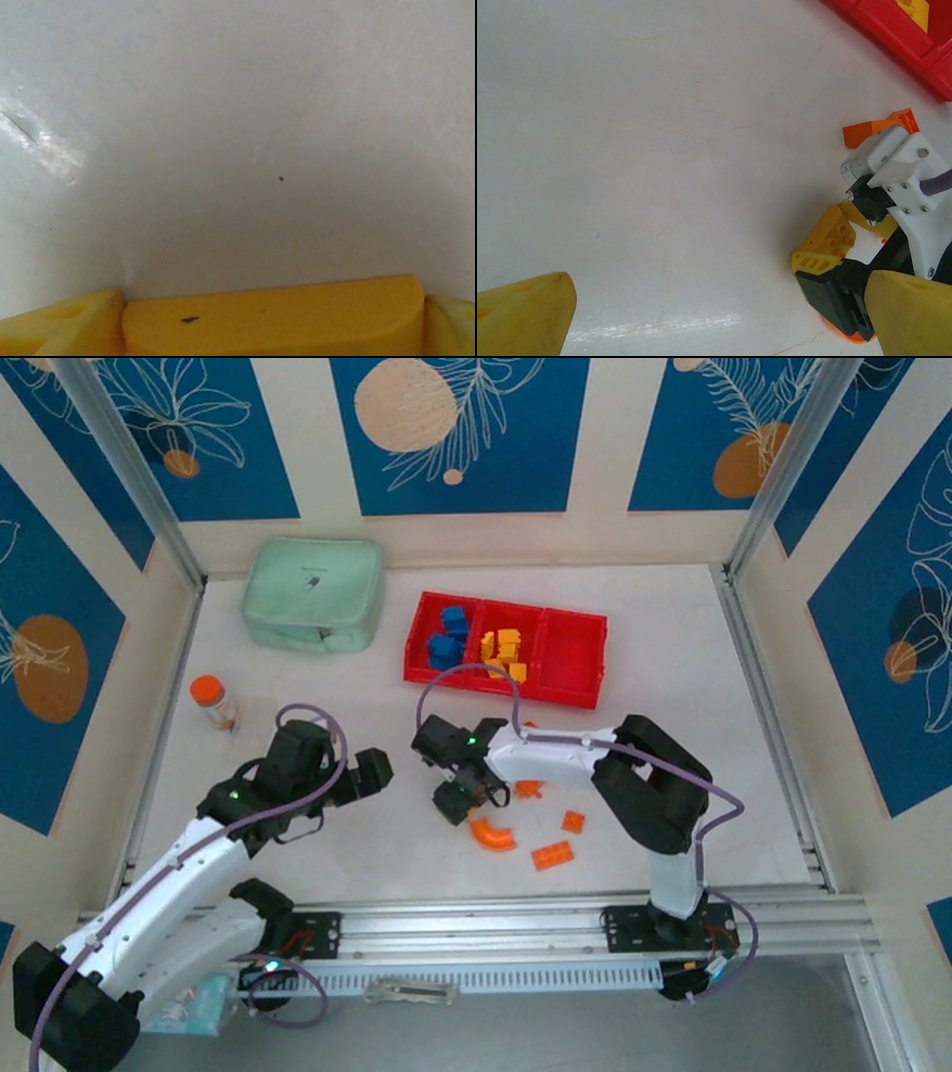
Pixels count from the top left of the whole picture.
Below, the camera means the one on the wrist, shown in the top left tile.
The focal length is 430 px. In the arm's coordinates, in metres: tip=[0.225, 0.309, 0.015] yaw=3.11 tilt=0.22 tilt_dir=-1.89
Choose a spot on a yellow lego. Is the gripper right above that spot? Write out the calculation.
Yellow lego: pixel (276, 337)
Spot straight below the gripper: (275, 314)
Gap right in the picture ≈ 0.000 m
Gap up in the picture ≈ 0.005 m (measured in the arm's xy plane; from this camera angle, the point appears below the landing spot)
Picture right, in the arm's axes = (cos(yaw), sin(yaw)) = (cos(3.11), sin(3.11)) = (-1.000, 0.032)
Picture up, in the arm's axes = (-sin(yaw), cos(yaw)) = (-0.032, -1.000)
Move = gap right × picture right + gap up × picture up = 0.000 × (-1.000, 0.032) + 0.005 × (-0.032, -1.000) = (0.000, -0.005) m
Target = tip + move = (0.225, 0.309) + (0.000, -0.005) = (0.225, 0.304) m
Length of the move = √(0.000² + (-0.005)²) = 0.005 m
Lined up (within 0.02 m)? 0.005 < 0.02, so yes
